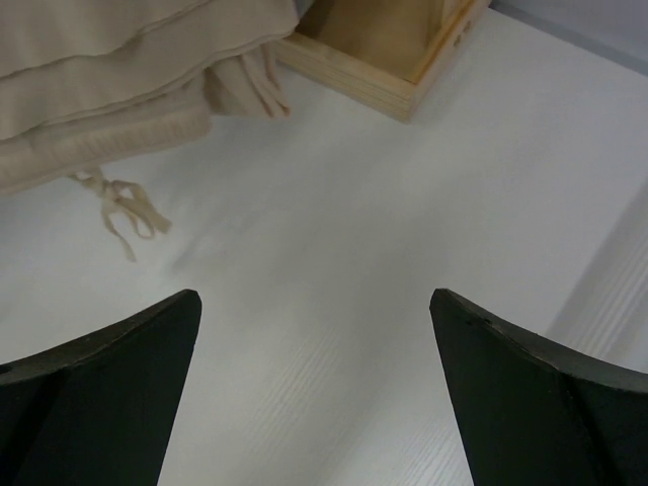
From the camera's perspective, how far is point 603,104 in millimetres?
436

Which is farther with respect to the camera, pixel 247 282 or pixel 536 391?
pixel 247 282

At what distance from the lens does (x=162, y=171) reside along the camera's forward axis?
48.0 centimetres

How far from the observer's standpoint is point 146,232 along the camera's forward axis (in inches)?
18.02

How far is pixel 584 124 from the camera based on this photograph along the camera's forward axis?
0.432 meters

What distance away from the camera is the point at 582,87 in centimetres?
44.6

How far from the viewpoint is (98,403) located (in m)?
0.082

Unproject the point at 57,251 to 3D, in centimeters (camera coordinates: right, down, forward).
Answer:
(-31.6, 0.6, 46.5)

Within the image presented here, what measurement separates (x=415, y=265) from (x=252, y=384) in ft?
0.663

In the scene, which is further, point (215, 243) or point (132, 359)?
point (215, 243)

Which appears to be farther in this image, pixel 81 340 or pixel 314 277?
pixel 314 277

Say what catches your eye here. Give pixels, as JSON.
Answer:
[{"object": "trousers", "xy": [122, 61]}]

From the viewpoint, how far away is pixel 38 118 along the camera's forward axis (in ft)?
0.773

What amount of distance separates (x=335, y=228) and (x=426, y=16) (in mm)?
299

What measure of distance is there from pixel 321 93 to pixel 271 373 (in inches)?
12.98

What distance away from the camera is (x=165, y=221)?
17.90 inches

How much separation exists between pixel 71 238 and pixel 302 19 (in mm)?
400

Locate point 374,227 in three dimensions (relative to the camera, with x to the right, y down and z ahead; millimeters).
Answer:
(54, -20, 425)
